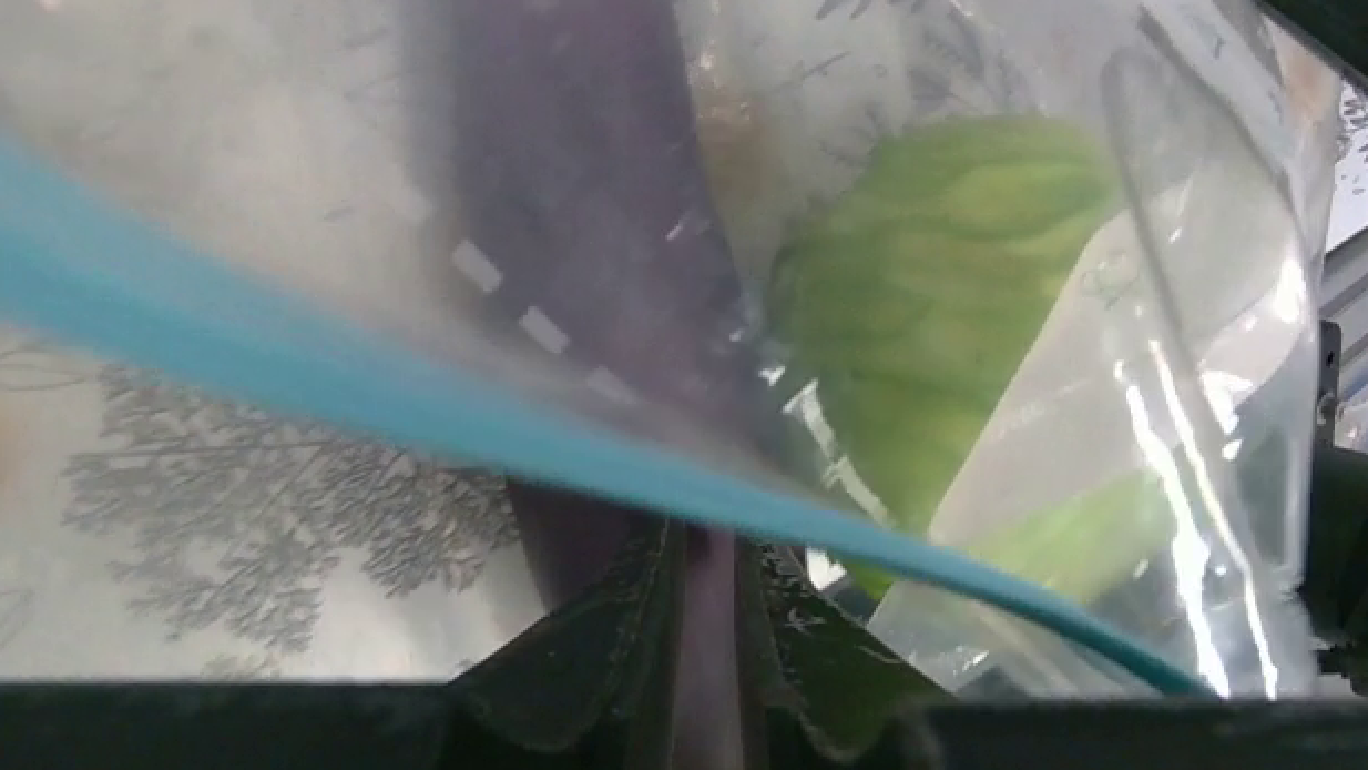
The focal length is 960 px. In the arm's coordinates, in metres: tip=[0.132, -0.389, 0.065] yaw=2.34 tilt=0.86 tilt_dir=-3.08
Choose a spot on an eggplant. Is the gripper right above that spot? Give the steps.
Eggplant: pixel (584, 205)
Going straight down, the gripper lands at: (549, 453)
Error right in the picture ≈ 0.009 m
Error up in the picture ≈ 0.048 m
Picture right, in the arm's axes = (cos(yaw), sin(yaw)) = (cos(2.34), sin(2.34)) = (-0.696, 0.718)
Picture up, in the arm's axes = (-sin(yaw), cos(yaw)) = (-0.718, -0.696)
Move = error right × picture right + error up × picture up = 0.009 × (-0.696, 0.718) + 0.048 × (-0.718, -0.696) = (-0.041, -0.027) m
Goal = tip + move = (0.132, -0.389) + (-0.041, -0.027) = (0.091, -0.416) m
Length of the move = √((-0.041)² + (-0.027)²) = 0.049 m
Lined up (within 0.02 m)? 0.049 ≥ 0.02, so no
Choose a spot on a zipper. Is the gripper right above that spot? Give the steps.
Zipper: pixel (218, 347)
Going straight down, the gripper lands at: (549, 453)
Error right in the picture ≈ -0.057 m
Error up in the picture ≈ 0.027 m
Picture right, in the arm's axes = (cos(yaw), sin(yaw)) = (cos(2.34), sin(2.34)) = (-0.696, 0.718)
Picture up, in the arm's axes = (-sin(yaw), cos(yaw)) = (-0.718, -0.696)
Move = error right × picture right + error up × picture up = -0.057 × (-0.696, 0.718) + 0.027 × (-0.718, -0.696) = (0.020, -0.060) m
Goal = tip + move = (0.132, -0.389) + (0.020, -0.060) = (0.152, -0.449) m
Length of the move = √(0.020² + (-0.060)²) = 0.063 m
Lined up (within 0.02 m)? 0.063 ≥ 0.02, so no
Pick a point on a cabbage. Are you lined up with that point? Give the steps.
Cabbage: pixel (930, 296)
Going straight down, the gripper lands at: (549, 453)
Error right in the picture ≈ 0.050 m
Error up in the picture ≈ 0.033 m
Picture right, in the arm's axes = (cos(yaw), sin(yaw)) = (cos(2.34), sin(2.34)) = (-0.696, 0.718)
Picture up, in the arm's axes = (-sin(yaw), cos(yaw)) = (-0.718, -0.696)
Move = error right × picture right + error up × picture up = 0.050 × (-0.696, 0.718) + 0.033 × (-0.718, -0.696) = (-0.058, 0.013) m
Goal = tip + move = (0.132, -0.389) + (-0.058, 0.013) = (0.074, -0.376) m
Length of the move = √((-0.058)² + 0.013²) = 0.059 m
Lined up (within 0.02 m)? 0.059 ≥ 0.02, so no
